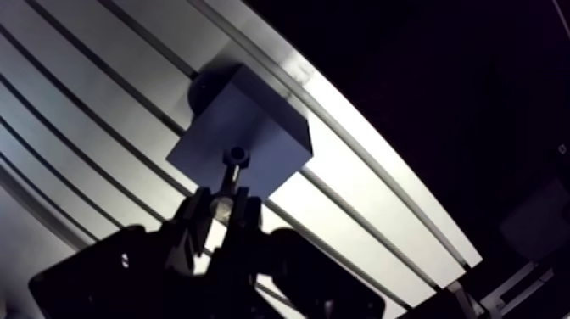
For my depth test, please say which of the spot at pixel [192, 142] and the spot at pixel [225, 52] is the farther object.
the spot at pixel [225, 52]
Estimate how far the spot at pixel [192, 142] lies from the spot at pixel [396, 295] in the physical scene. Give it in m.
0.341 m
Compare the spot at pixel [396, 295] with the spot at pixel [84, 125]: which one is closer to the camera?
the spot at pixel [84, 125]
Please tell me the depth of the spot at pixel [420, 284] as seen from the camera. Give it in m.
0.376 m
